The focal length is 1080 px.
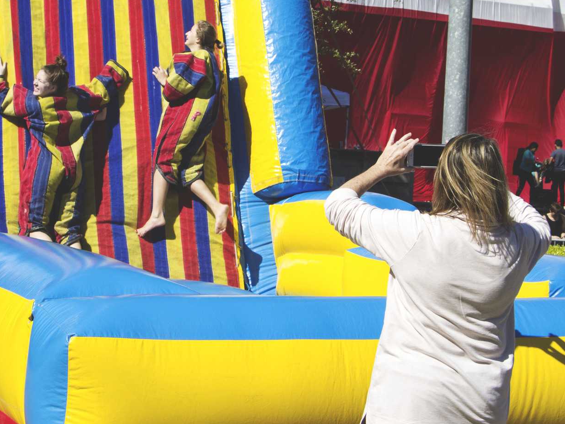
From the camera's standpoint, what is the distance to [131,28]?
231 inches

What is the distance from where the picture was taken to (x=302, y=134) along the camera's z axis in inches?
223

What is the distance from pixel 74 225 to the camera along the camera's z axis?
535 centimetres

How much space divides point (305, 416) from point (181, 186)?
2.84 metres

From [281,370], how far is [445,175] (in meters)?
0.71

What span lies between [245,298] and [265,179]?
2.52 m

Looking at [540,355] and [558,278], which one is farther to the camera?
[558,278]

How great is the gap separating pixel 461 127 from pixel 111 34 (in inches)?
86.4

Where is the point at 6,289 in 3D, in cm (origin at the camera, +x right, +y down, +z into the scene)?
(-87, 25, 337)

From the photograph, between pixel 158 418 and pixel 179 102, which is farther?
pixel 179 102

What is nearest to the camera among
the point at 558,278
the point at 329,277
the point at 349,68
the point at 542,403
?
the point at 542,403

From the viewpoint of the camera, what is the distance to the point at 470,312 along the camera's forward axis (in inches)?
103

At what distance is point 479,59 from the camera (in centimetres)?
2300

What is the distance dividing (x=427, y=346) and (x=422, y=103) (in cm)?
2011

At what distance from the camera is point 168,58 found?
19.2 ft

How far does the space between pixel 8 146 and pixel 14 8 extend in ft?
2.63

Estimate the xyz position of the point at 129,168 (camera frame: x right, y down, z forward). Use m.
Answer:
(-0.80, -0.23, 5.61)

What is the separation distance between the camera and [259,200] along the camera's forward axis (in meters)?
5.77

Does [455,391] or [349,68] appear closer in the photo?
[455,391]

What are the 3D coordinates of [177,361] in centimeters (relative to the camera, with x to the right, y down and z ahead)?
(-28, 40, 287)

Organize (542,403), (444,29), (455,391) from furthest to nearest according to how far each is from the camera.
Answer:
(444,29) > (542,403) > (455,391)

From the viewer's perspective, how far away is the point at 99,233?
17.9 ft

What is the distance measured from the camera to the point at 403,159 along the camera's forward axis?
9.73 ft
